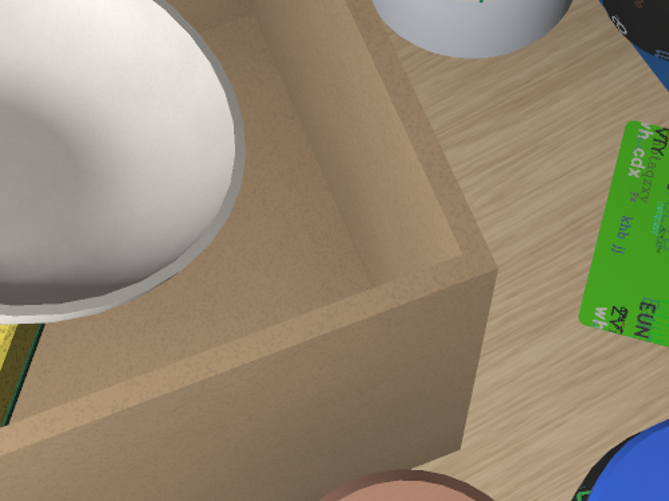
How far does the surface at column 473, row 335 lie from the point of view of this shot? 37.3 centimeters
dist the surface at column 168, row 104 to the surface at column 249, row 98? 13.7 centimeters
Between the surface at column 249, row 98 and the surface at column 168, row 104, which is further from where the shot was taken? the surface at column 249, row 98
